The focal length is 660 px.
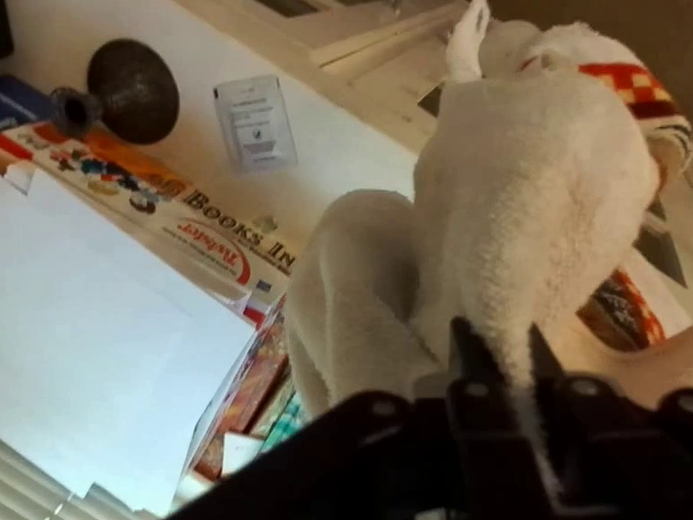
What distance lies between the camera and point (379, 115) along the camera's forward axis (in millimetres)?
585

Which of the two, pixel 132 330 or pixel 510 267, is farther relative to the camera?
pixel 132 330

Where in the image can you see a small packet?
(254, 121)

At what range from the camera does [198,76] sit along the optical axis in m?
0.599

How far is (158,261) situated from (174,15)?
21.5 cm

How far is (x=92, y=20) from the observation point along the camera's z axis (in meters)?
0.610

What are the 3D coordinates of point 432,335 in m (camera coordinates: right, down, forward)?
(0.021, 0.018, 0.159)

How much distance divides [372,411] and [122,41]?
1.890ft

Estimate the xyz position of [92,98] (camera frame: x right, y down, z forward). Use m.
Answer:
(-0.210, -0.133, 0.563)

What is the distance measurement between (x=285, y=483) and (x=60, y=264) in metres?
0.532

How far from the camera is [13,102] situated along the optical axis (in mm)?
615

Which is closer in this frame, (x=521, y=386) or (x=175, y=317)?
(x=521, y=386)

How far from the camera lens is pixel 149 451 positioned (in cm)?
64.1

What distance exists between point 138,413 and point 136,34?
344 millimetres

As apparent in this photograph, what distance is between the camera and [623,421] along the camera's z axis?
0.366ft

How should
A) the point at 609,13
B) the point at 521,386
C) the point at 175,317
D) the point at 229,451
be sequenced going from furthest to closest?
the point at 609,13 > the point at 229,451 > the point at 175,317 > the point at 521,386

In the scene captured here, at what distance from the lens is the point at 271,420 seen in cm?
66.6

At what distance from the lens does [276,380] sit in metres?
0.644
